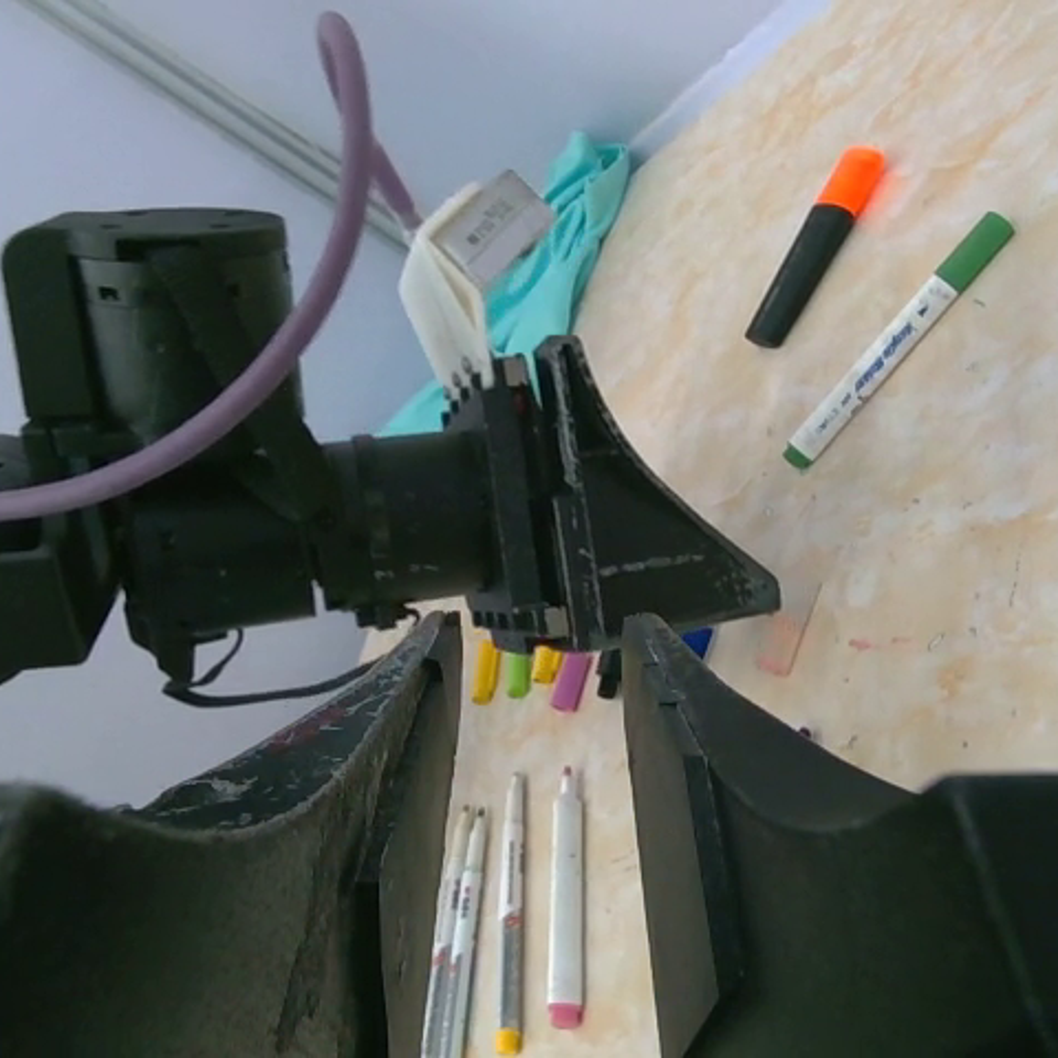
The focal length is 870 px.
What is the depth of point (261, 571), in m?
0.25
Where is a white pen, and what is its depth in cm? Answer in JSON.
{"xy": [569, 882], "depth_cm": 36.1}
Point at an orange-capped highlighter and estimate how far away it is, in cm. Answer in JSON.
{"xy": [858, 170], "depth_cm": 41.9}
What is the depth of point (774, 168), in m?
0.53
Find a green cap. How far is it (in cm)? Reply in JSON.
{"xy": [990, 232], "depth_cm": 32.9}
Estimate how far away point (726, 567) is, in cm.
29.8
